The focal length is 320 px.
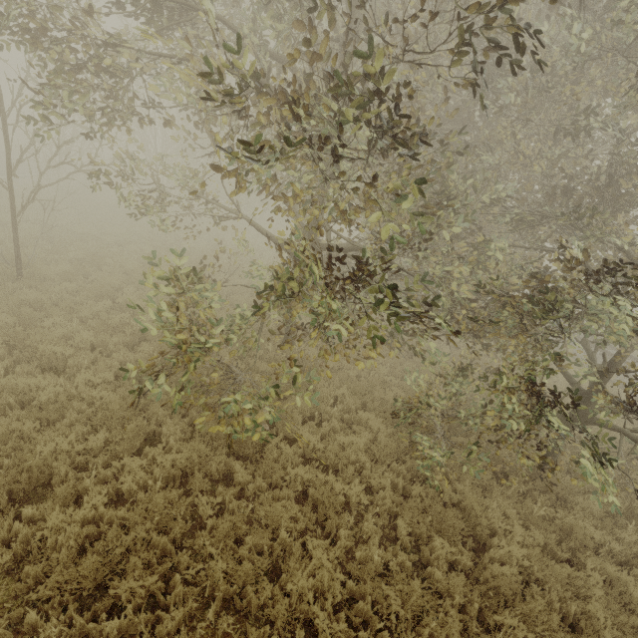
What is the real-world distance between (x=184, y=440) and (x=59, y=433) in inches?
83.7

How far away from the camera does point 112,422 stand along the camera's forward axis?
6.12 meters

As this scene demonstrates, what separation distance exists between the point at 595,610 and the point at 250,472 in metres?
5.89

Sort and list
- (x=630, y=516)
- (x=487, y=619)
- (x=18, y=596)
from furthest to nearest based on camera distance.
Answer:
(x=630, y=516) > (x=487, y=619) > (x=18, y=596)

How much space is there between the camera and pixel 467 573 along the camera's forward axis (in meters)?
5.46

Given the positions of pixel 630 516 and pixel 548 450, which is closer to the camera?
pixel 548 450

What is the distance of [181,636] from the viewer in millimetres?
3803

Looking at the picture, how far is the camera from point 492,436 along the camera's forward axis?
855 centimetres

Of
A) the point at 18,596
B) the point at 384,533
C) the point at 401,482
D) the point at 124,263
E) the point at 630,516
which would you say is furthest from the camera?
the point at 124,263

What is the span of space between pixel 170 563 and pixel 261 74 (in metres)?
6.81

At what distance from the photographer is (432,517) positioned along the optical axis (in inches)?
232

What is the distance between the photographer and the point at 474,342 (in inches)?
330

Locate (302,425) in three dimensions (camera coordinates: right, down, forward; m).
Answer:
(-0.40, 2.56, 7.69)

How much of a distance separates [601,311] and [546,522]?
4522mm

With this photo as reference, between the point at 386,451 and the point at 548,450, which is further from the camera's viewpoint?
the point at 386,451

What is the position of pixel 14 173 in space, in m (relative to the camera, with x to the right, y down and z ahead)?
(-8.48, -4.04, 8.88)

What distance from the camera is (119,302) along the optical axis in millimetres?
10836

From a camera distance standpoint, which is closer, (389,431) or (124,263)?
(389,431)

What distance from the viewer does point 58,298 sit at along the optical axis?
10086 mm

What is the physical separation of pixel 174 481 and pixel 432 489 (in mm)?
4883

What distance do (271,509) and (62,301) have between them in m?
9.06

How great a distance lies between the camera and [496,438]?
845cm
